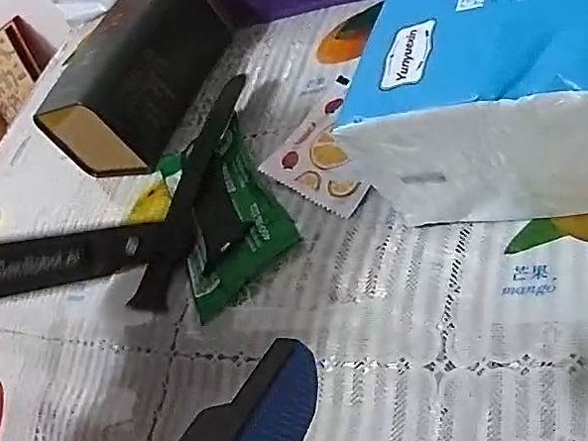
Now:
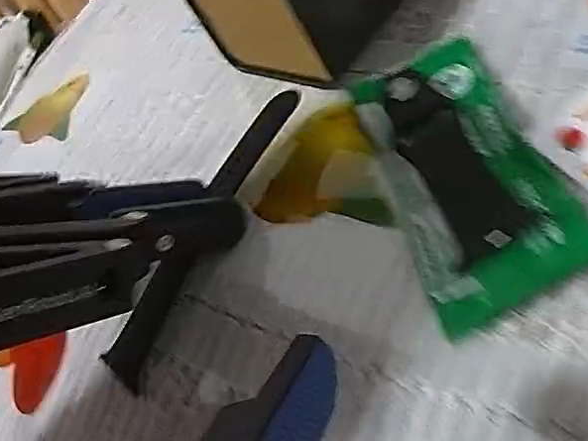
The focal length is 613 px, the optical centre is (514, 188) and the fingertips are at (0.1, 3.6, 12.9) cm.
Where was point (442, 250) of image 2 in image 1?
[202, 264]
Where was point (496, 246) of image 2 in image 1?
[227, 252]
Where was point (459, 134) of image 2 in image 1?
[221, 181]
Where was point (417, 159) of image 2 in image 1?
[196, 206]
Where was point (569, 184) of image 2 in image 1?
[285, 193]
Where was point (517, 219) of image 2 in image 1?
[244, 227]
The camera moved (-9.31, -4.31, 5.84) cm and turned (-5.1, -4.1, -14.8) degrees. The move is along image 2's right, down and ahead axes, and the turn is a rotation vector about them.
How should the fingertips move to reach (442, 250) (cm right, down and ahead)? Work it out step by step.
Same point in image 1: (202, 264)
Lens distortion: too large to triangulate
Depth ≈ 18.8 cm
Right of the camera = (x - centre x) · depth / focal length = (442 - 514) · 18.8 / 613 = -2.2 cm
Down from the camera = (y - centre y) · depth / focal length = (250 - 188) · 18.8 / 613 = 1.9 cm
Offset = (right, down, depth) - fingertips = (-2.2, 1.9, 18.8) - (0.1, 3.6, 12.9) = (-2.3, -1.7, 5.9) cm
If I closed now, would that point be between the fingertips? no
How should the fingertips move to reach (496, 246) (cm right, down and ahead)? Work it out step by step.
Same point in image 1: (227, 252)
Lens distortion: too large to triangulate
Depth ≈ 18.4 cm
Right of the camera = (x - centre x) · depth / focal length = (496 - 514) · 18.4 / 613 = -0.5 cm
Down from the camera = (y - centre y) · depth / focal length = (246 - 188) · 18.4 / 613 = 1.7 cm
Offset = (right, down, depth) - fingertips = (-0.5, 1.7, 18.4) - (0.1, 3.6, 12.9) = (-0.6, -1.9, 5.5) cm
If I closed now, would that point be between the fingertips? no
